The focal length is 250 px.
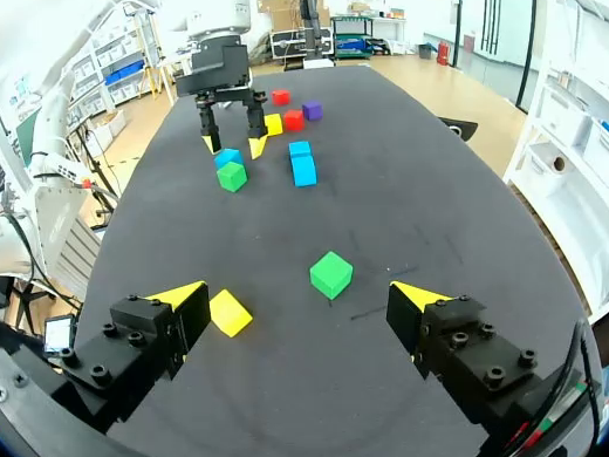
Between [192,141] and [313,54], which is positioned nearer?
[192,141]

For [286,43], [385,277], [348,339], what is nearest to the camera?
[348,339]

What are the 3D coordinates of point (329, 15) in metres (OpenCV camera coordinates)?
(0.397, -3.319, 2.816)

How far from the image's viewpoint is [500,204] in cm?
29.4

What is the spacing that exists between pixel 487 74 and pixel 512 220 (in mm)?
4268

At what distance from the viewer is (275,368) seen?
20.2cm

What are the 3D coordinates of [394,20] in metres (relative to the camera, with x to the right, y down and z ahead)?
(1.704, -3.828, 3.176)

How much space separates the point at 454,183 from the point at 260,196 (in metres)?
0.298

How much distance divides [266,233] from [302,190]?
8.6cm

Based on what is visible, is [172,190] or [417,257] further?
[172,190]

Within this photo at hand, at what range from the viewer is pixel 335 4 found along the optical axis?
2.963 metres

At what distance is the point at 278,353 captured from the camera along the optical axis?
211 millimetres

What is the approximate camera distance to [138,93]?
3.213 meters

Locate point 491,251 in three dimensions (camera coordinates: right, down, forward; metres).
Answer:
(0.237, 0.037, 0.250)

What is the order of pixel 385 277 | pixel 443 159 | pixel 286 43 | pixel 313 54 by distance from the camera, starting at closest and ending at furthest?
pixel 385 277 < pixel 443 159 < pixel 313 54 < pixel 286 43

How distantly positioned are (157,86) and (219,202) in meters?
4.345

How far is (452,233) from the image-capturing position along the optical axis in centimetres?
27.5

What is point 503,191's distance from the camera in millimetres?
309

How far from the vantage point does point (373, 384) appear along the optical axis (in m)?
0.184

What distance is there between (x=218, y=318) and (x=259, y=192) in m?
0.197

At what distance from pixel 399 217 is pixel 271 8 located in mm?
4124

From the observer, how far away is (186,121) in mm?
542
